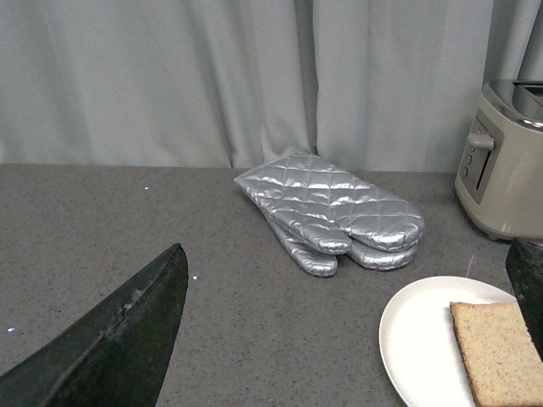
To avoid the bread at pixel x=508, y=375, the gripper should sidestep left.
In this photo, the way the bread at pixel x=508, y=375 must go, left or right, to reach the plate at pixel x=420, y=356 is left.
